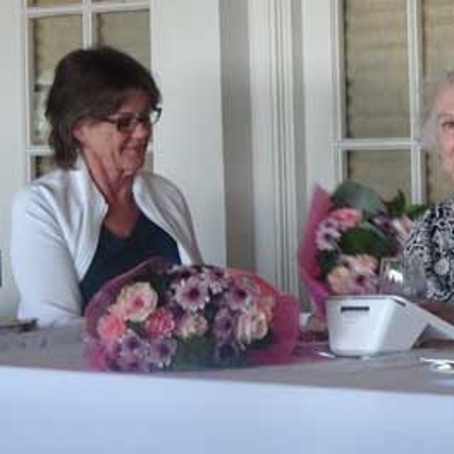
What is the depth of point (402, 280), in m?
2.617
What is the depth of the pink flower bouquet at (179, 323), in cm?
236.9
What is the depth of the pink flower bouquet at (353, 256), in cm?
274.0
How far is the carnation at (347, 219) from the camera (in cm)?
274.4
